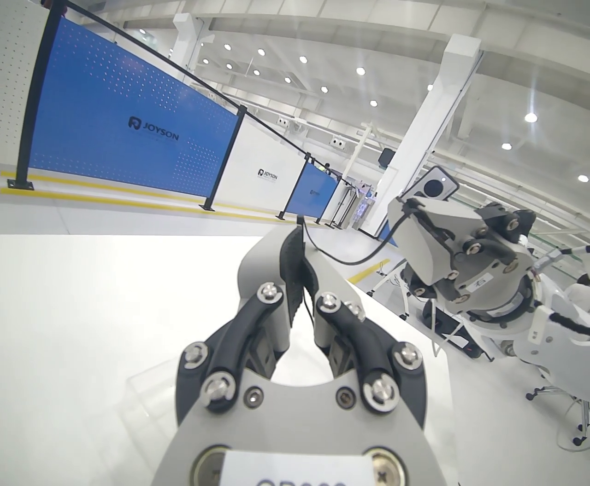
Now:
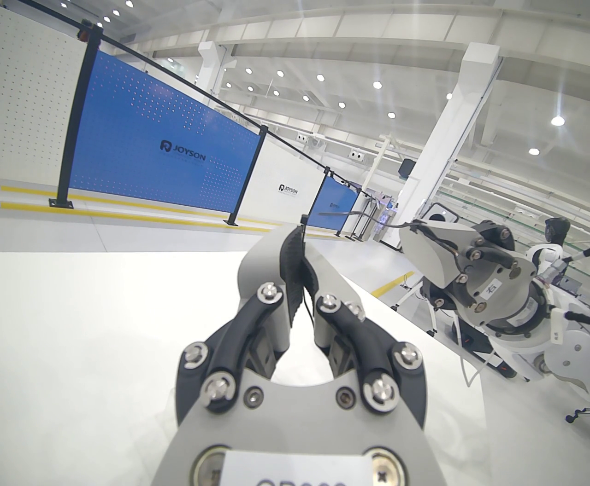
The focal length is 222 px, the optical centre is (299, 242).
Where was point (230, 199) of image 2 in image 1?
[206, 183]
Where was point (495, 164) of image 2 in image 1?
[470, 157]
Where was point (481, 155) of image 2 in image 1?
[457, 148]
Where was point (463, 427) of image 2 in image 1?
[429, 404]
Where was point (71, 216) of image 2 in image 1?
[32, 198]
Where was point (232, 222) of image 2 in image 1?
[208, 207]
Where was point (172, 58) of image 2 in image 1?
[145, 29]
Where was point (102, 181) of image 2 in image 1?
[64, 160]
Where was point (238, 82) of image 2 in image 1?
[216, 58]
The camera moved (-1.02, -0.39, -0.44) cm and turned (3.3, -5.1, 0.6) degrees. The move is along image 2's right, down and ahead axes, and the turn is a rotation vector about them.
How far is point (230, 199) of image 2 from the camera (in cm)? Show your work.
In image 1: (206, 183)
Lens distortion: small
Without the rotation = (206, 183) rotated by (-3.3, 5.1, -0.6) degrees = (229, 199)
Disparity in x = 229 - 230 = -1 px, too small to triangulate
Estimated depth ≈ 244.8 cm
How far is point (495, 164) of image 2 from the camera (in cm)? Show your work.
In image 1: (470, 157)
Lens distortion: too large to triangulate
Estimated depth ≈ 459.3 cm
